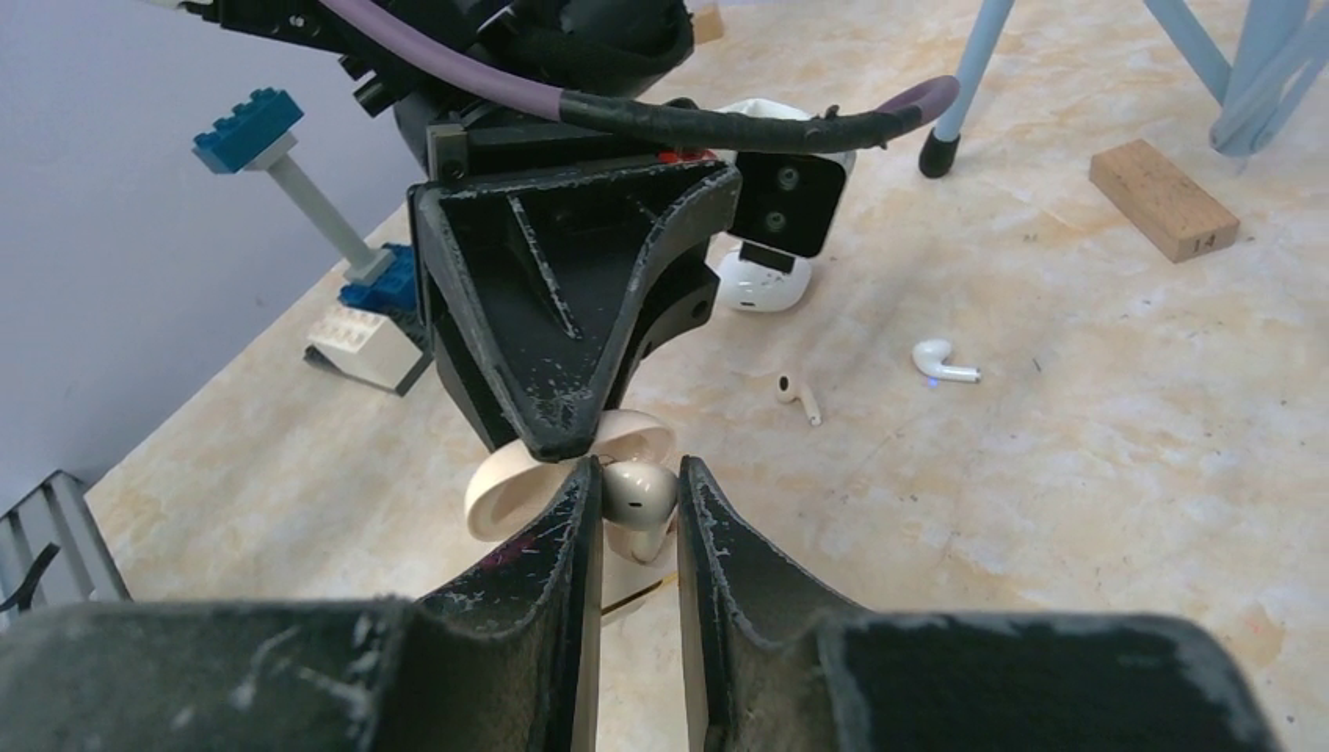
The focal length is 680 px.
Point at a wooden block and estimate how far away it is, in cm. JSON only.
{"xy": [1184, 220], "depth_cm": 30.2}
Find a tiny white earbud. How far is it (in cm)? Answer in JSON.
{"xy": [790, 390], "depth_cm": 32.9}
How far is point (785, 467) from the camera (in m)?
0.314
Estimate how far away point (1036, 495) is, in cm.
26.4
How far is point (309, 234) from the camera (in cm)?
66.0
